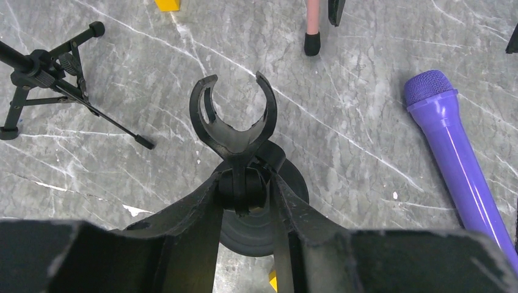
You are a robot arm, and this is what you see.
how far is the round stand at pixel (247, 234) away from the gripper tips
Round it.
15 centimetres
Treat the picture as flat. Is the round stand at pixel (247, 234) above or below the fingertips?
below
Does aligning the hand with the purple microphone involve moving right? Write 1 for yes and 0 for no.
1
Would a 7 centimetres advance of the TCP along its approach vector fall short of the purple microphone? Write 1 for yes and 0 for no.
1
